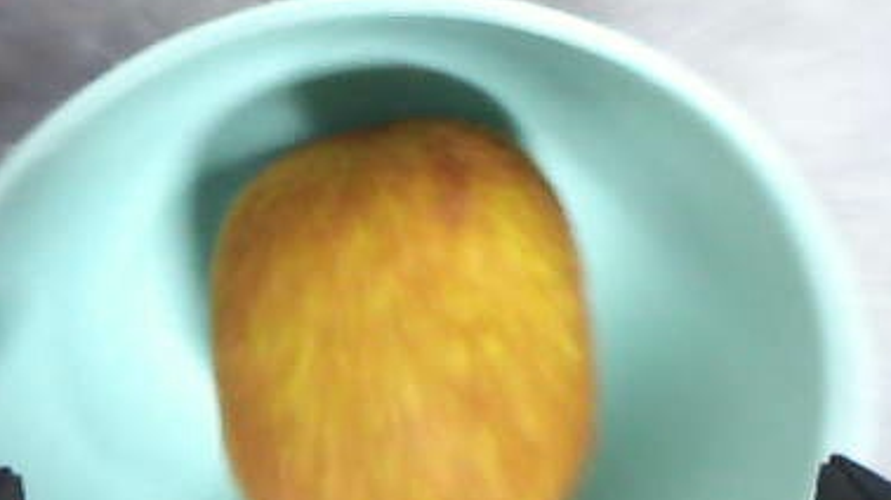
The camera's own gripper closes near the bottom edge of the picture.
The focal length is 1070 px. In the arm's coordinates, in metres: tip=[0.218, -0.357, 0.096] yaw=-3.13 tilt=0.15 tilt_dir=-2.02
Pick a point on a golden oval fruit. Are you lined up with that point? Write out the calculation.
Golden oval fruit: at (404, 352)
Where the gripper would land: (420, 408)
Offset right in the image: about -0.003 m
Offset up in the image: about 0.008 m
Image right, in the arm's axes = (cos(yaw), sin(yaw)) = (cos(-3.13), sin(-3.13)) = (-1.000, -0.012)
Image up, in the arm's axes = (-sin(yaw), cos(yaw)) = (0.012, -1.000)
Move = offset right * image right + offset up * image up = -0.003 * (-1.000, -0.012) + 0.008 * (0.012, -1.000) = (0.003, -0.008) m
Target = tip + move = (0.218, -0.357) + (0.003, -0.008) = (0.221, -0.365) m
Length of the move = sqrt(0.003^2 + (-0.008)^2) = 0.009 m
Lined up (within 0.02 m)? 0.009 < 0.02, so yes
